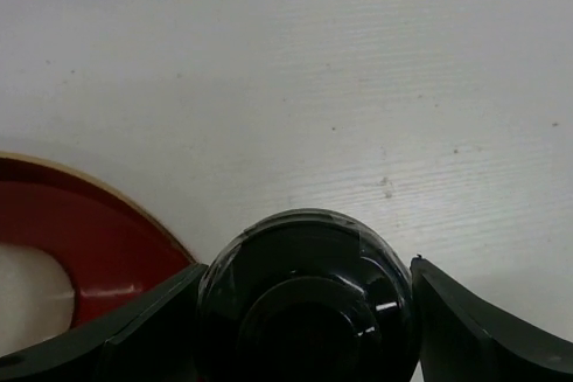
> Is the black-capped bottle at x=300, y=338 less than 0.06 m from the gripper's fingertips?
Yep.
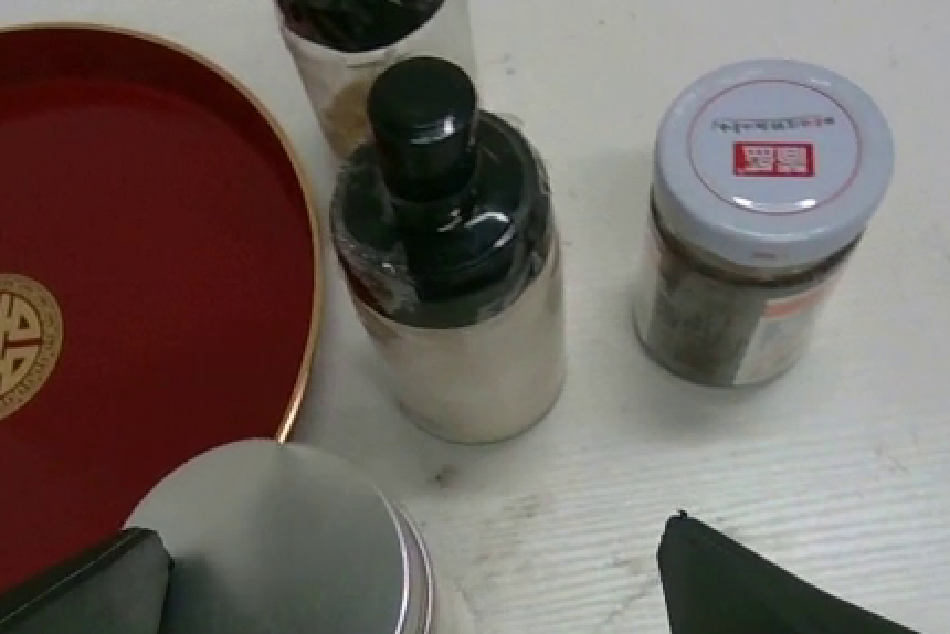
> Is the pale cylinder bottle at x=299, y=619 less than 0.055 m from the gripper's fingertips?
Yep.
